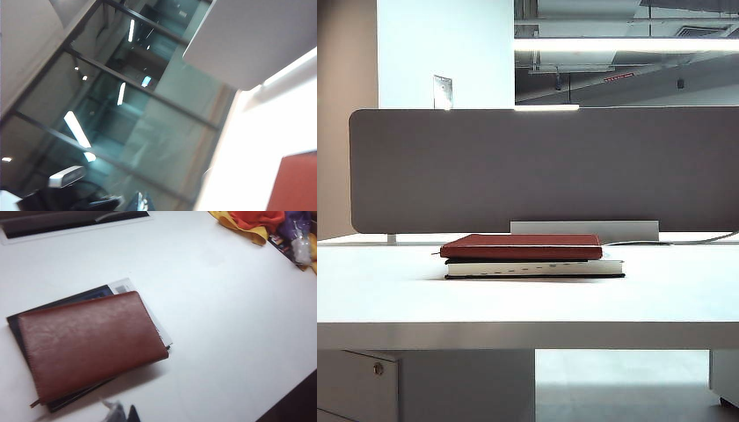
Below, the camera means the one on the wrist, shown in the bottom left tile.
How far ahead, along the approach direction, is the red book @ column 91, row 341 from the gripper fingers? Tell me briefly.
Around 0.29 metres forward.
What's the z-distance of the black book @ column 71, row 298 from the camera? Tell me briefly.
Somewhere near 0.49 metres.
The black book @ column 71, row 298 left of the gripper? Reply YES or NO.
YES
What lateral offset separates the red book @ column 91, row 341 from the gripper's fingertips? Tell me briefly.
Something like 0.09 metres left.
